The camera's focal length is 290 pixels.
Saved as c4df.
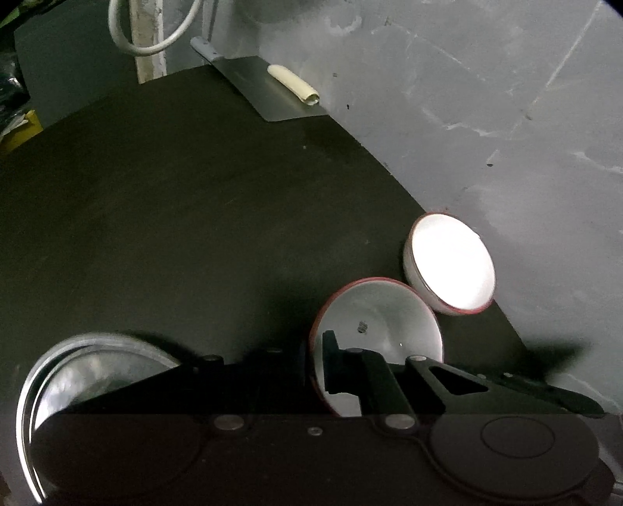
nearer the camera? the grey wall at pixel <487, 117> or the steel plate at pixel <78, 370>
the steel plate
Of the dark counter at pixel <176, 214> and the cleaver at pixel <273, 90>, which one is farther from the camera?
the cleaver
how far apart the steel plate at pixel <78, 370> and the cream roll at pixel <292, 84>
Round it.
approx. 38 cm
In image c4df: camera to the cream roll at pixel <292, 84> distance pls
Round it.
approx. 32 cm
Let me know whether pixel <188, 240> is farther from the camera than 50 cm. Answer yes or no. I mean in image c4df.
no
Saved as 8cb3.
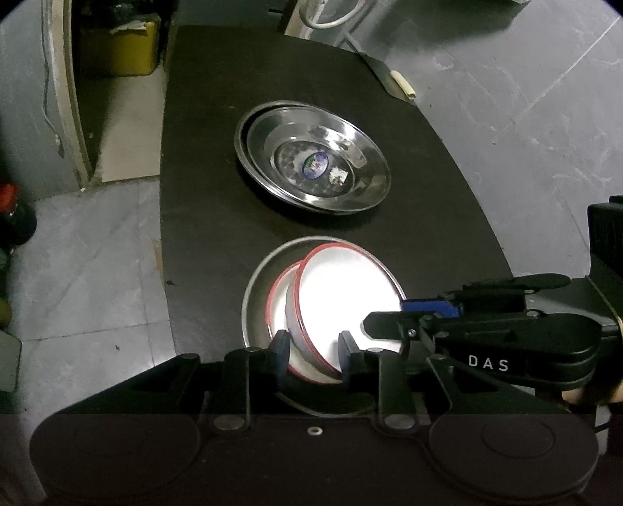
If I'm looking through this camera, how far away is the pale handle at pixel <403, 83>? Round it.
approx. 53 cm
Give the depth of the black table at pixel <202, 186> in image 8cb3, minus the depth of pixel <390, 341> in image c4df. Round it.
5 cm
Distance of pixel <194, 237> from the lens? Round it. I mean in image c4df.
approx. 22 cm
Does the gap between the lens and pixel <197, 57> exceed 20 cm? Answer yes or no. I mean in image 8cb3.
yes
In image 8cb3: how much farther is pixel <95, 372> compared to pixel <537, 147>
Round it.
approx. 35 cm
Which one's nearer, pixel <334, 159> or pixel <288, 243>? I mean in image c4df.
pixel <288, 243>
